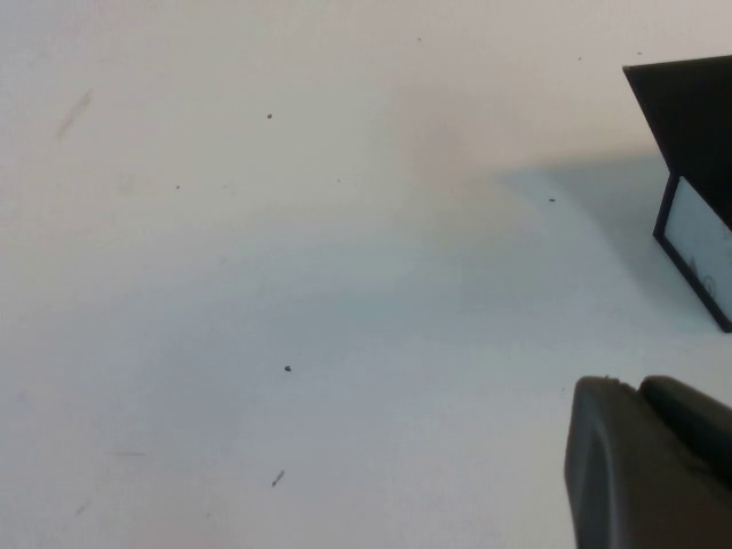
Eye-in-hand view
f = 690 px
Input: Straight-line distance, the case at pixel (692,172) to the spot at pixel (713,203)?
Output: 1.8 centimeters
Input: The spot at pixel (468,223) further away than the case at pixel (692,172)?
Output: yes
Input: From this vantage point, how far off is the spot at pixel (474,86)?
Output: 50.5 centimeters
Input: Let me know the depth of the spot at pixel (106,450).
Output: 29.6 centimeters
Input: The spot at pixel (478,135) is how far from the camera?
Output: 45.5 centimeters
